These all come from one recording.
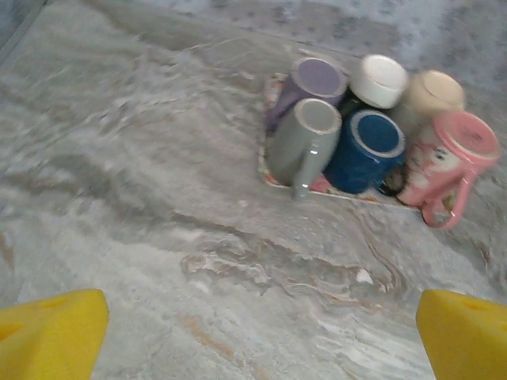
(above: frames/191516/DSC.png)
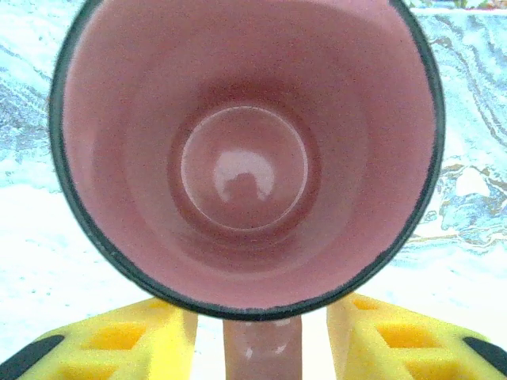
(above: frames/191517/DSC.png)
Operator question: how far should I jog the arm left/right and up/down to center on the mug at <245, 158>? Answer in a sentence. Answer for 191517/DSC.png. The in-plane displacement between the gripper axis and the mug at <245, 158> amounts to 0.9 cm to the left and 1.3 cm up.
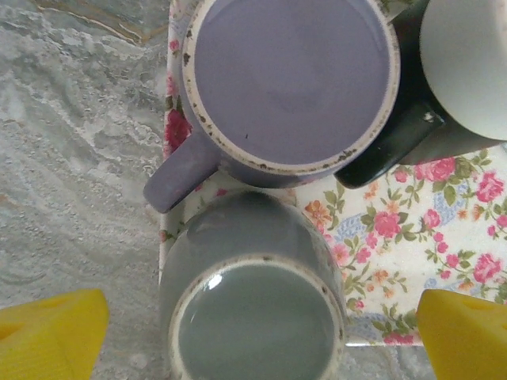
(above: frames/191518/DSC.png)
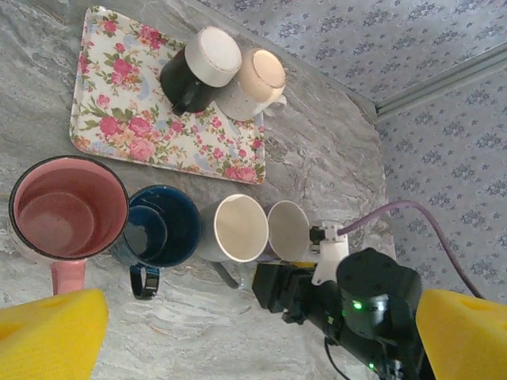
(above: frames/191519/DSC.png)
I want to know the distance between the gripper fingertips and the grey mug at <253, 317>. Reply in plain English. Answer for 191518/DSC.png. Distance from the fingertips to the grey mug at <253, 317>: 0.4 cm.
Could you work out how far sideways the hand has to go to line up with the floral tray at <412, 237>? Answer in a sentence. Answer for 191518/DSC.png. Compared with the fingertips, the floral tray at <412, 237> sits off to the side by 9.8 cm to the right.
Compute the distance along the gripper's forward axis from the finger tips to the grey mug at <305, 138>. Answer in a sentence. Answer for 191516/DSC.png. The grey mug at <305, 138> lies ahead of the gripper tips, along the gripper axis, by 27.6 cm.
